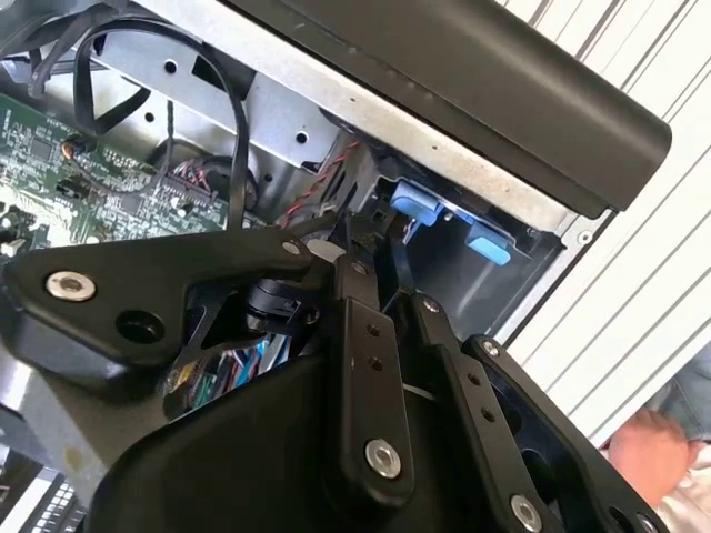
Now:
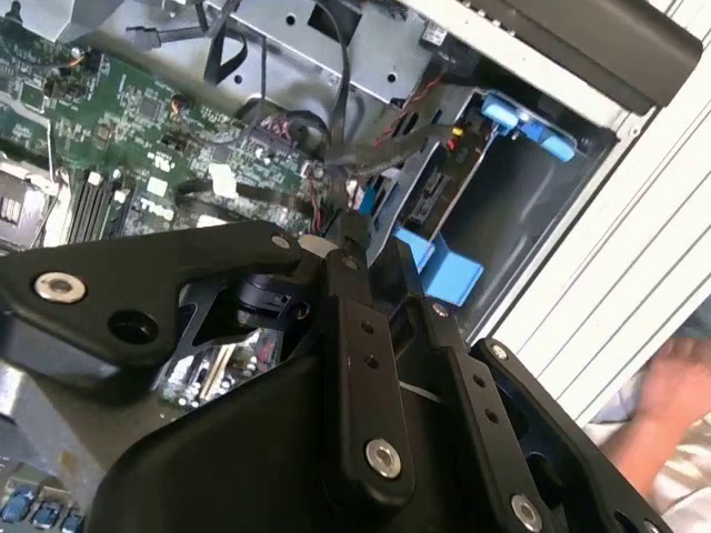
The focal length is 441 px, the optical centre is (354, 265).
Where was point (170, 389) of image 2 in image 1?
hidden
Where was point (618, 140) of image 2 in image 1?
[564, 246]
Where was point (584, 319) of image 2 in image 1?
[553, 382]
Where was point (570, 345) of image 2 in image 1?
hidden
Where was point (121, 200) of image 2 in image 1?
[10, 253]
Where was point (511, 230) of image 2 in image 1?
hidden
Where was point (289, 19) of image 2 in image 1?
[169, 66]
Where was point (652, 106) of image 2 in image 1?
[607, 209]
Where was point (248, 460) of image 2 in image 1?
on the gripper
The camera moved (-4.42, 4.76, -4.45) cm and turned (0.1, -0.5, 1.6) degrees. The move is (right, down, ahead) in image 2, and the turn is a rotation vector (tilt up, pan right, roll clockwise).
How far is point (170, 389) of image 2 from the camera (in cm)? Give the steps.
Same point in image 1: hidden, so can't triangulate
Depth ≈ 41.8 cm
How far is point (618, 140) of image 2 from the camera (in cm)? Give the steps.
Same point in image 1: (564, 246)
Lens distortion: small
With the camera's turn undone = (564, 246) rotated by (-0.1, 0.5, -1.6) degrees = (568, 241)
Disparity in y = 241 − 140 = 101 px
Pixels from centre = 241 − 265 = -24 px
Depth = (focal length × move down − pixels from centre × move ahead) ÷ disparity = (441 × 4.76 − (-24) × (-4.45)) ÷ 101 = (2099.16 − 106.8) ÷ 101 = 1992.36 ÷ 101 = 19.7 cm
